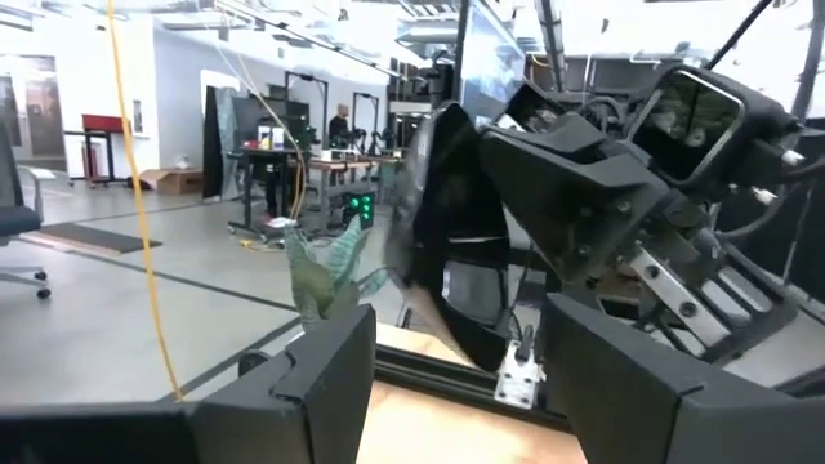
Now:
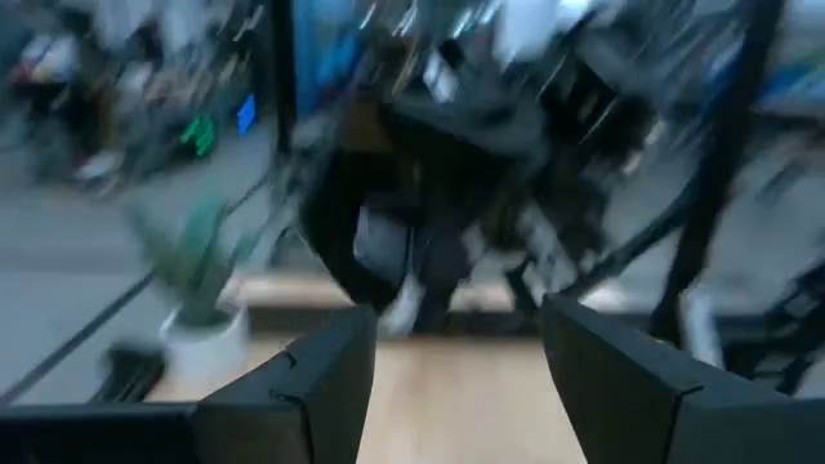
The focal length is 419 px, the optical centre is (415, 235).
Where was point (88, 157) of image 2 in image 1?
[277, 213]
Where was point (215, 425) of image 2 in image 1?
on the gripper
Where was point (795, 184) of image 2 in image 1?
out of view
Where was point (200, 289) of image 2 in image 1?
[327, 312]
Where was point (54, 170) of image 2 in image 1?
[251, 222]
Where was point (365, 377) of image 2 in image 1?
on the gripper
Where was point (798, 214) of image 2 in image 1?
out of view
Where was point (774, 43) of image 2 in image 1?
out of view
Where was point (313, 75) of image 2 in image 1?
hidden
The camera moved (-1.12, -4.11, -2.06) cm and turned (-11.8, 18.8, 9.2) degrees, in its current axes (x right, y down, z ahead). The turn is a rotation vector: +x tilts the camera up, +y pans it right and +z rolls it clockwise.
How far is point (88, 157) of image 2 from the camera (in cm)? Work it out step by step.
Match in image 1: (277, 213)
Lens distortion: small
Without the rotation = (277, 213) rotated by (11.8, -18.8, -9.2) degrees = (81, 151)
Shift in x = 81 - 88 = -7 px, too small to triangulate
Estimated depth ≈ 375.7 cm
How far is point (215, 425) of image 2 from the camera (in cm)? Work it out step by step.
Match in image 1: it moves with the camera, so can't triangulate
Estimated depth ≈ 3.9 cm
